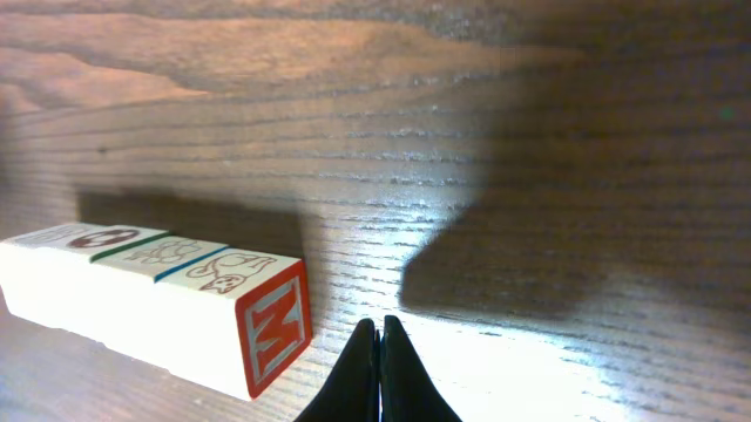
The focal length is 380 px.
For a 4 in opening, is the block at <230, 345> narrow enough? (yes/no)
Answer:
Yes.
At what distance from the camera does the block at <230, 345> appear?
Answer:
95 mm.
